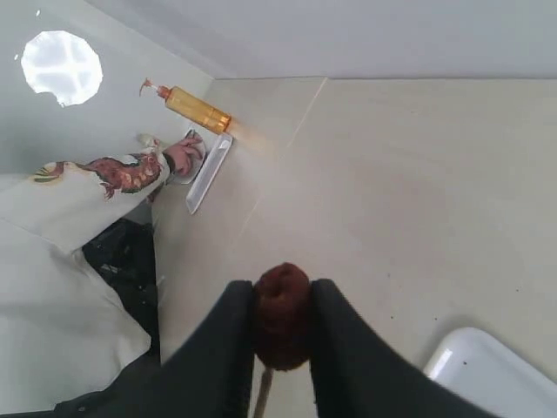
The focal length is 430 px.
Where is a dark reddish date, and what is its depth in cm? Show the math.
Location: (283, 318)
Endpoints: (284, 263), (284, 370)
Span in pixels = 370 - 263 = 107 px
Real span ≈ 2.6 cm
Distance from the camera = focal length * real span / span in pixels = 430 * 2.6 / 107 = 10.4 cm
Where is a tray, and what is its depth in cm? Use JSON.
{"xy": [496, 375], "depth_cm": 31.0}
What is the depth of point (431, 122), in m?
0.492
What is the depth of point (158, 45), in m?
1.557
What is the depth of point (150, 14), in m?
1.106
